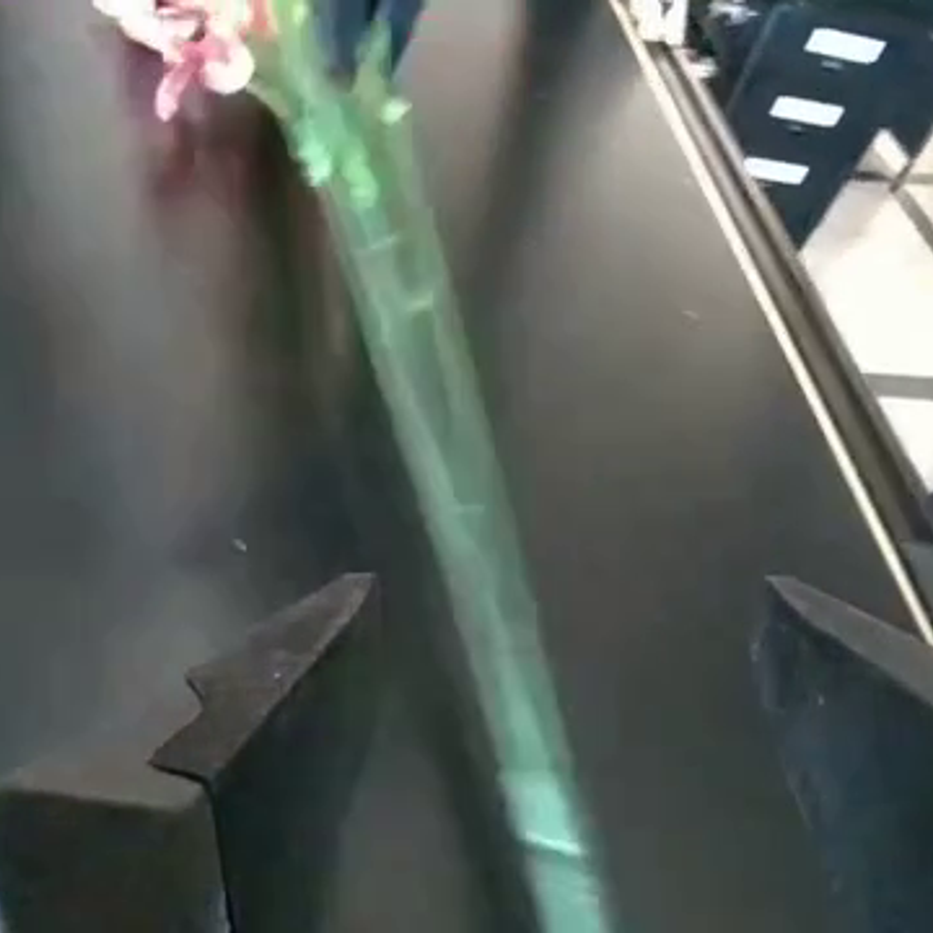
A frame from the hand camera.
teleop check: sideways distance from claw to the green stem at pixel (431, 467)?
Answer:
26 millimetres left
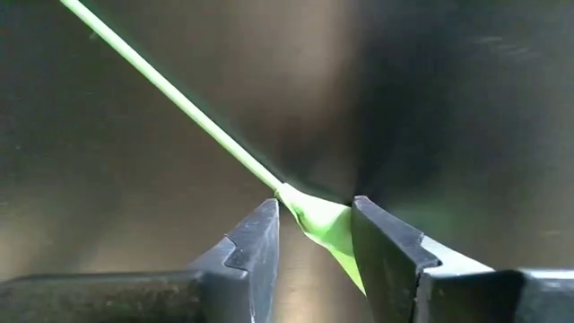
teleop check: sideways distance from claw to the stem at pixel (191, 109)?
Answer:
47 millimetres left
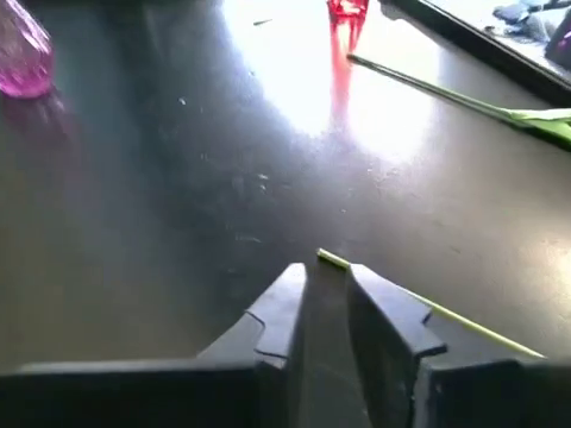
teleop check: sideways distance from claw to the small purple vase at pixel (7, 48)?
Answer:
237 millimetres left
